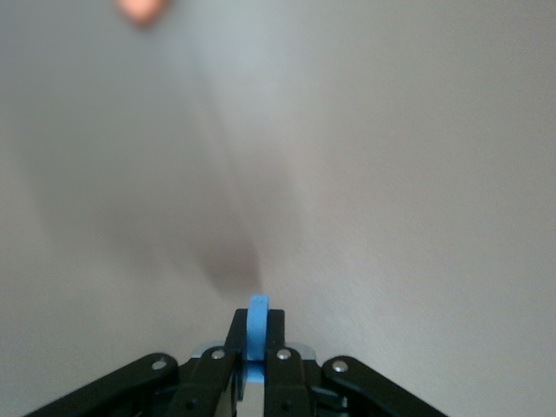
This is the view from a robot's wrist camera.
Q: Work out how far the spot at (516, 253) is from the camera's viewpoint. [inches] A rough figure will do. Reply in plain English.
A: Close to 8 inches.
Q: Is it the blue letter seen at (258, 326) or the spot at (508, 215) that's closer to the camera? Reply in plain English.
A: The blue letter seen at (258, 326) is nearer the lens.
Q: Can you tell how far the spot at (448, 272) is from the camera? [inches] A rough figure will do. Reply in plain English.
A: That's 8 inches.
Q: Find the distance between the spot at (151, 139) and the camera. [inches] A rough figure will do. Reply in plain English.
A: Maybe 7 inches.
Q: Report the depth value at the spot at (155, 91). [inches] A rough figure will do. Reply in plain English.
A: Approximately 7 inches.
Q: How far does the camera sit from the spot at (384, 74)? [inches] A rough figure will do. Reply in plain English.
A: Approximately 7 inches.
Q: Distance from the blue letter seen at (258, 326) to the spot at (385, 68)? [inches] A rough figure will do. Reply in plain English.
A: Roughly 6 inches in a straight line.
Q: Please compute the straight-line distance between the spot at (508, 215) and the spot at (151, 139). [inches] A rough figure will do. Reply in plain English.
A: Straight line: 8 inches.
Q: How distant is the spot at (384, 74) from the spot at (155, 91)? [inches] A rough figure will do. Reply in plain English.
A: 5 inches
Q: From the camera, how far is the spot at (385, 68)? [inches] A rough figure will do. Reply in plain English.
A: Roughly 7 inches from the viewpoint.
